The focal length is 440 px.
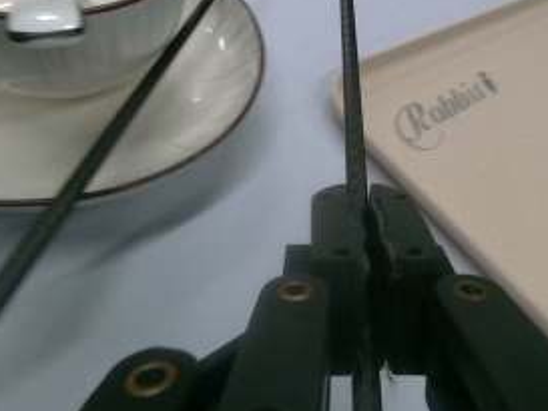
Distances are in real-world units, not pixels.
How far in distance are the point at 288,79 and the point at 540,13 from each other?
256 millimetres

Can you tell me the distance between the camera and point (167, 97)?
0.22 metres

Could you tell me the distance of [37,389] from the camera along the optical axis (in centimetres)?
15.1

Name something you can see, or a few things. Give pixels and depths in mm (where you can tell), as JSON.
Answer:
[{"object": "white saucer", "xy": [193, 113], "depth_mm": 216}, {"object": "black chopstick", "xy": [350, 75]}, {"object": "white bowl", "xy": [93, 45], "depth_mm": 156}, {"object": "white spoon", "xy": [43, 17], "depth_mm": 120}]

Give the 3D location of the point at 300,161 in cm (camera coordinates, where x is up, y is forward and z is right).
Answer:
(2.2, 22.0, 1.4)

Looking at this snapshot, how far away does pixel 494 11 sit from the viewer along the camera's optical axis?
31.4 cm

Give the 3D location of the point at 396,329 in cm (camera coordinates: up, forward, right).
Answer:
(-2.1, 7.4, 2.1)

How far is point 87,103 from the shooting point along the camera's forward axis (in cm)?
21.0

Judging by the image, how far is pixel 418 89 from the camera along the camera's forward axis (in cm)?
26.3

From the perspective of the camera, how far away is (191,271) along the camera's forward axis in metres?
0.18

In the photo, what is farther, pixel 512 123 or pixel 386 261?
pixel 512 123

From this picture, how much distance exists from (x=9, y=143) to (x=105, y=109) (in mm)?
41

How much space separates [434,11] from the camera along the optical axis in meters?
0.32

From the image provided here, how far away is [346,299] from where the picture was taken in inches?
2.97

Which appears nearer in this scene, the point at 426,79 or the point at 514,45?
the point at 426,79

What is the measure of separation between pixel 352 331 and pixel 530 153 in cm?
23.2

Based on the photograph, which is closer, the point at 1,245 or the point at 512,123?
the point at 1,245

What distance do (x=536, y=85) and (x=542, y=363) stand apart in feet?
0.99
